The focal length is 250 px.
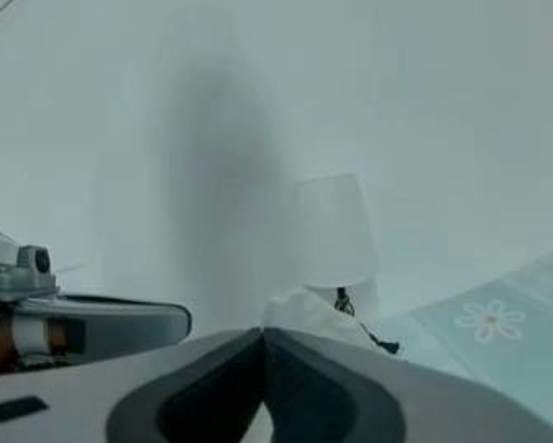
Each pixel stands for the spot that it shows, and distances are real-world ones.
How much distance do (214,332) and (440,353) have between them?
0.511 metres

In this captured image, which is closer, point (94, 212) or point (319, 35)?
point (319, 35)

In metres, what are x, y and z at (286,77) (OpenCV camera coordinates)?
(0.024, -0.320, 0.501)

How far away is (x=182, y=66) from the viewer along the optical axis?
49.7 centimetres

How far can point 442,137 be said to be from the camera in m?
0.511

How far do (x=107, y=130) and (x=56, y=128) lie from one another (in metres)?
0.194

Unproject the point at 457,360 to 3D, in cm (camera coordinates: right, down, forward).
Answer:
(34.5, 27.0, 38.9)

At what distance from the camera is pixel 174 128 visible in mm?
521

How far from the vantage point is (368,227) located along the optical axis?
40.3cm

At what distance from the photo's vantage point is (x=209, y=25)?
0.479m

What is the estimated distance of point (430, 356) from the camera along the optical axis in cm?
42.3

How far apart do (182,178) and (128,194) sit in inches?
5.93

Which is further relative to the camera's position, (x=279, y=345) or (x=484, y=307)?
(x=484, y=307)

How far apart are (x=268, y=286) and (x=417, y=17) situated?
2.520 feet

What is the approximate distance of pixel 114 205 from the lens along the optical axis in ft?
1.807

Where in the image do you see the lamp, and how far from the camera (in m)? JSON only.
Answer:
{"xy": [332, 223], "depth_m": 0.382}

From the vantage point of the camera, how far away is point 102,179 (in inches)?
21.32

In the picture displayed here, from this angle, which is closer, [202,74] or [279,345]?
[279,345]
